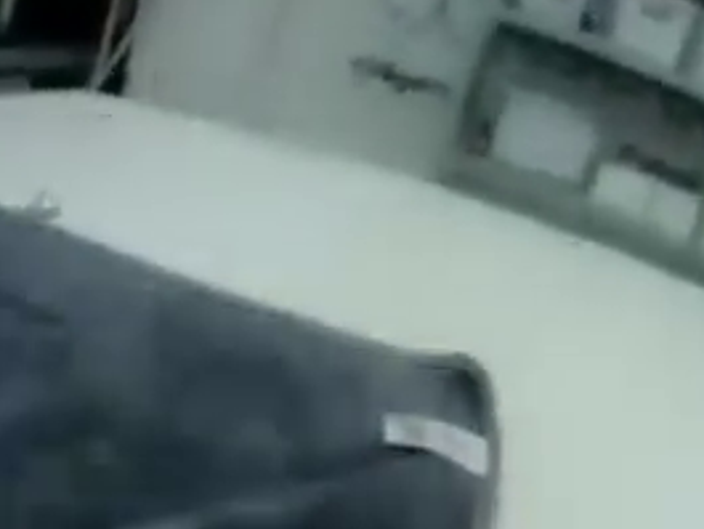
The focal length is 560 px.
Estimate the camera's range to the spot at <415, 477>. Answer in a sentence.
In camera coordinates, the spot at <415, 477> has a depth of 6.4 in.
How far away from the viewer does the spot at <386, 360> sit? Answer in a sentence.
The spot at <386, 360> has a depth from the camera of 8.0 in.
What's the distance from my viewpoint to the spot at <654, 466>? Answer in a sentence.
The distance from the camera to the spot at <654, 466> is 7.4 in.
